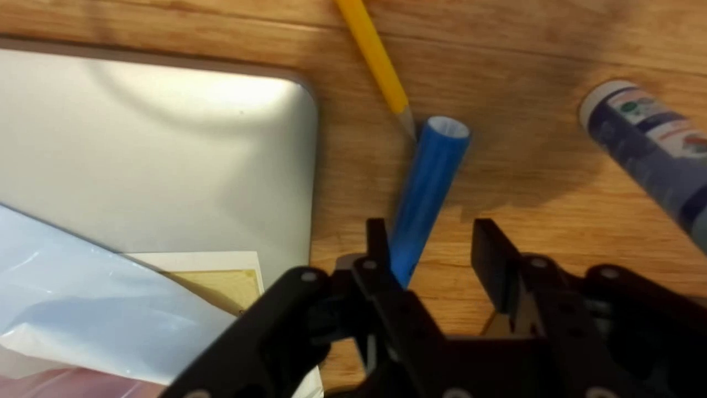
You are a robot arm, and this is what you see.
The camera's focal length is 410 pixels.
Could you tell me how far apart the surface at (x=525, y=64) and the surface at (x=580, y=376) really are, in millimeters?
113
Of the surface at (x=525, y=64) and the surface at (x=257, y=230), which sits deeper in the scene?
surface at (x=257, y=230)
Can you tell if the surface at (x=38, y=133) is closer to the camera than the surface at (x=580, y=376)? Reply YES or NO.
NO
